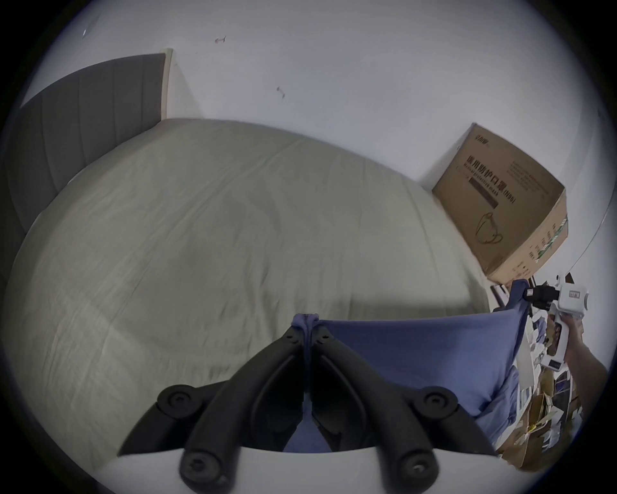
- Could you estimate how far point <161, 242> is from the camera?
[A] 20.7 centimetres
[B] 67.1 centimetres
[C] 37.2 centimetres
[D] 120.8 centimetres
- A
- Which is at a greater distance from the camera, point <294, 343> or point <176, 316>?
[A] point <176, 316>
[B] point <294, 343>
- A
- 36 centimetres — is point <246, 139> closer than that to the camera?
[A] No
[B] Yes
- A
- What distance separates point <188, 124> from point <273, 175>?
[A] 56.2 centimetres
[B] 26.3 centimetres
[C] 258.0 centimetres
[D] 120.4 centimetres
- A
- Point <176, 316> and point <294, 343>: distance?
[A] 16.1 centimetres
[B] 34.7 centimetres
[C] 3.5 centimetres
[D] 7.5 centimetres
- A
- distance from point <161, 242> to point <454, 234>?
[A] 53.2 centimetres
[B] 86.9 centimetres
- B
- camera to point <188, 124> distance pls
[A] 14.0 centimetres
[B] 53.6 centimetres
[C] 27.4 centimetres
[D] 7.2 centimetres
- B
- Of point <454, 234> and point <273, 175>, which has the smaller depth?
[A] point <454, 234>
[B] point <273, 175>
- B
